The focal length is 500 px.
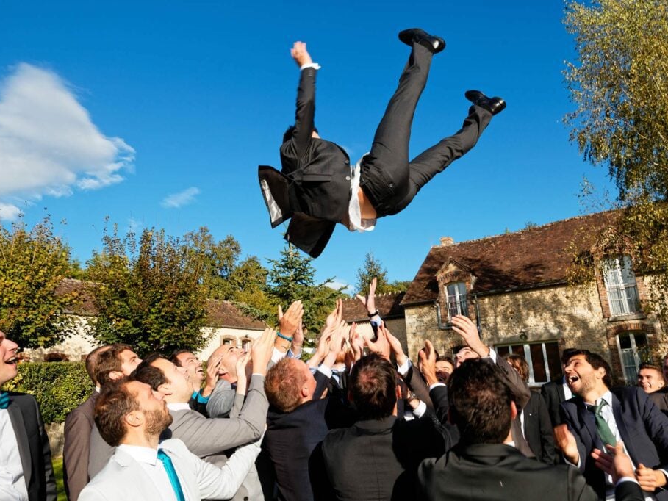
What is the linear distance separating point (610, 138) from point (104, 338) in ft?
53.8

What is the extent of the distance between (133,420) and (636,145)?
1439 centimetres

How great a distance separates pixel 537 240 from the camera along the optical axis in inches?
925

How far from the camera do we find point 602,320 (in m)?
19.0

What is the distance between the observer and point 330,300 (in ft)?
77.9

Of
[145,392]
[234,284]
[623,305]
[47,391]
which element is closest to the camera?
[145,392]

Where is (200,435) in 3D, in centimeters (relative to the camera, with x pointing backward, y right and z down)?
(-295, -80, 110)

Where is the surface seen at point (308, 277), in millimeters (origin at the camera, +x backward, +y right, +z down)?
(-23663, -1225, 1273)

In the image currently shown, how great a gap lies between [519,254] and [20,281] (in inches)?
785

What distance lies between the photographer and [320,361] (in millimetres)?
4230

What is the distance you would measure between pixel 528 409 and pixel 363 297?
1.75 metres

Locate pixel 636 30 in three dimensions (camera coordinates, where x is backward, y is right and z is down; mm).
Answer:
(-13213, 7976, -5815)

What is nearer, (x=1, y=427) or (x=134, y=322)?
(x=1, y=427)

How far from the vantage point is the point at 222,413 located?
396cm

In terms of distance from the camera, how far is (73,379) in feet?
44.0

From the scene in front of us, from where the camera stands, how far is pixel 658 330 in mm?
17956

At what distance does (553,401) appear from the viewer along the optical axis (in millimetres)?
4693

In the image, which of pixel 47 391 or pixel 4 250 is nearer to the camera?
pixel 47 391

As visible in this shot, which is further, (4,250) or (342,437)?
(4,250)

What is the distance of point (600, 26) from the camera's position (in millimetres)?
14132

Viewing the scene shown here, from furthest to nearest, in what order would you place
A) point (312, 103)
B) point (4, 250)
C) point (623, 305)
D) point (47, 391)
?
point (623, 305), point (4, 250), point (47, 391), point (312, 103)

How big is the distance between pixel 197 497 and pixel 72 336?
2205cm

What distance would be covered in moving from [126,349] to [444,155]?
3.06 metres
